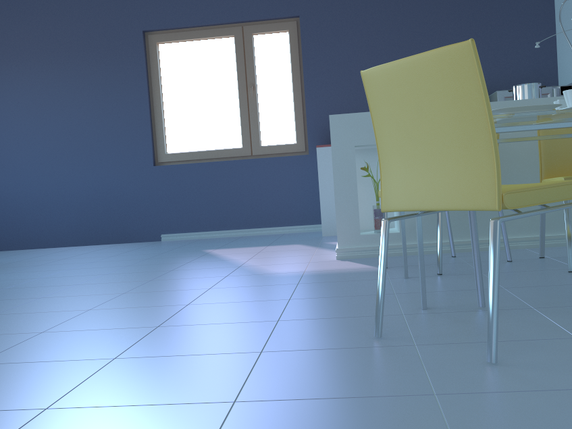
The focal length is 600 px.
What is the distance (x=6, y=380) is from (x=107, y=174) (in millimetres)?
4479

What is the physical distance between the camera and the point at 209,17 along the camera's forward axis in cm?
555

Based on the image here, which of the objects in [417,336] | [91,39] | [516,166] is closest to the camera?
[417,336]

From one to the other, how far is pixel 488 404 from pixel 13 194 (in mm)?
5666

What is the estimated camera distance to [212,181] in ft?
18.5

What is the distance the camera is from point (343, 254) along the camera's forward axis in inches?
131

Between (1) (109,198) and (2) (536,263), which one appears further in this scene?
(1) (109,198)

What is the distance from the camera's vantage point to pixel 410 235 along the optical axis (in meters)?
3.28

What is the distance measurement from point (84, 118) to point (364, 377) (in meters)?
5.08

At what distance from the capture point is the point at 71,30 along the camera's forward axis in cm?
570

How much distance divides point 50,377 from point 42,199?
4757 millimetres

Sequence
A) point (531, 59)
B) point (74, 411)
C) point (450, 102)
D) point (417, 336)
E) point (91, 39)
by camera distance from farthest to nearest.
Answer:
1. point (91, 39)
2. point (531, 59)
3. point (417, 336)
4. point (450, 102)
5. point (74, 411)

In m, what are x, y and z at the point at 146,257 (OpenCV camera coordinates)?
(-0.98, 0.30, 4.21)

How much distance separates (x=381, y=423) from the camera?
102cm

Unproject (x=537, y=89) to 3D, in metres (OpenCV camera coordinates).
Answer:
(1.40, -0.70, 3.32)

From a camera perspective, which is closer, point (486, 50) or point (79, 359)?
point (79, 359)

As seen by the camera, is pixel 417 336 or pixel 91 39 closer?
pixel 417 336

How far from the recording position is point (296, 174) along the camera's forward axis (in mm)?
5538

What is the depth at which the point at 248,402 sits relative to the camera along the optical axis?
46.1 inches

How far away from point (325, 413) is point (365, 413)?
73 millimetres

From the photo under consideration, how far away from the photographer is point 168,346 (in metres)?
1.65

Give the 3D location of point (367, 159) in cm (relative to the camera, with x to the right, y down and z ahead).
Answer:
(50, -33, 364)

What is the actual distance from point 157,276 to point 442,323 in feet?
6.05
